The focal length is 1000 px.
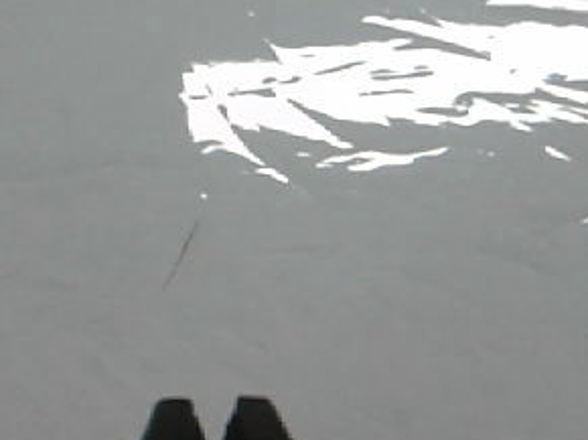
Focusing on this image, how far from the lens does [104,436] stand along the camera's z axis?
0.677 ft

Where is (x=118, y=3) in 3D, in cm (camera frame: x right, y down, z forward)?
(-4.4, -5.4, 24.7)

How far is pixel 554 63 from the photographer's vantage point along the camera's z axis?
0.25 meters

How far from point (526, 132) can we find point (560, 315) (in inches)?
1.75

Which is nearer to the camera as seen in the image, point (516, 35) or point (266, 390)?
point (266, 390)

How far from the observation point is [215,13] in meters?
0.25

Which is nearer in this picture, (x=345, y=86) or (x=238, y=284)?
(x=238, y=284)

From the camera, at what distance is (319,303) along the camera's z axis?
22.1 cm

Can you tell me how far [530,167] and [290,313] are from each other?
6.6 centimetres

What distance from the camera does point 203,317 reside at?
0.22 meters

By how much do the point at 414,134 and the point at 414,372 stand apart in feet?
0.19

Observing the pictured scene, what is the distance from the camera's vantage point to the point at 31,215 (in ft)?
0.73

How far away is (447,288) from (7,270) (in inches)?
3.83

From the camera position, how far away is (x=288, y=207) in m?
0.23

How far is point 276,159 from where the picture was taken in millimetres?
233

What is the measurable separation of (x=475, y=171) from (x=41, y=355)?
0.11 m

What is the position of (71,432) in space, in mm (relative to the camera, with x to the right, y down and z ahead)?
(-46, 44, 206)

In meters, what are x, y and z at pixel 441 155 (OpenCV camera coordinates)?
(0.034, -0.015, 0.237)

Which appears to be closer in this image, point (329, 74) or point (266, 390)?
point (266, 390)

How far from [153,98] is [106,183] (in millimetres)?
25

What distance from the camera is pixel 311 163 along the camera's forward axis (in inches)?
9.20
